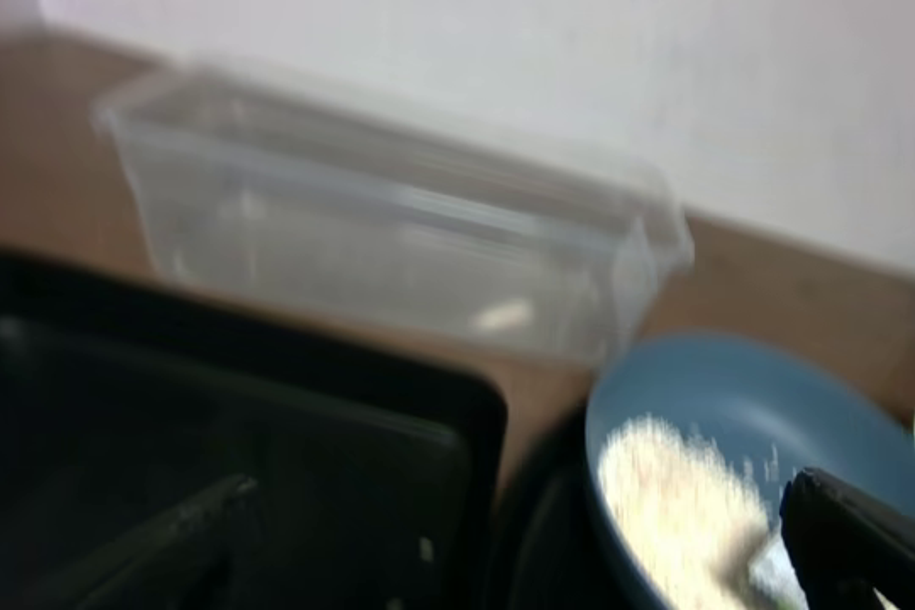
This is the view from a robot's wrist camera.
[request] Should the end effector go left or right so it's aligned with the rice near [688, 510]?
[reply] right
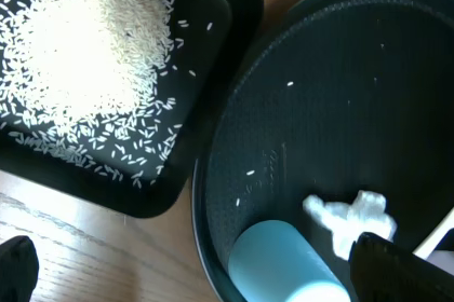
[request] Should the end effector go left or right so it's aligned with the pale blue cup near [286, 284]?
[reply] right
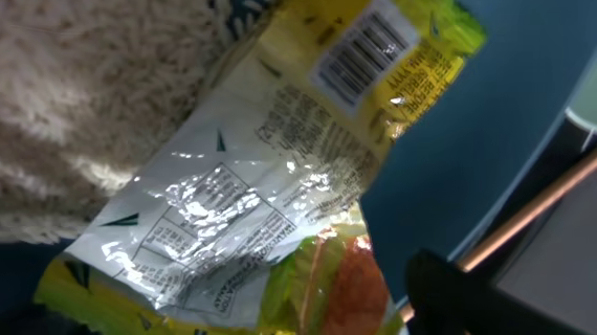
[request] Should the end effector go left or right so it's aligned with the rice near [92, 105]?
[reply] left
